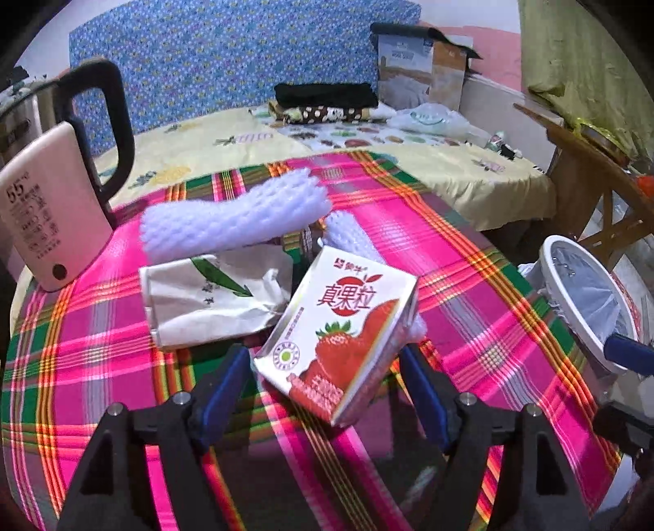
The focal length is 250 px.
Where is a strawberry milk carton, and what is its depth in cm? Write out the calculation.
Position in the image: (328, 354)
Opposite edges: (298, 403), (382, 264)
Size in pixels = sqrt((382 - 298)^2 + (403 - 264)^2) = 162 px
Actual size ≈ 6.7 cm
Distance = focal length * actual size / size in pixels = 250 * 6.7 / 162 = 10.3 cm
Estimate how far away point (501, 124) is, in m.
0.838
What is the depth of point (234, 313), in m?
0.129
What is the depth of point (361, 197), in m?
0.264
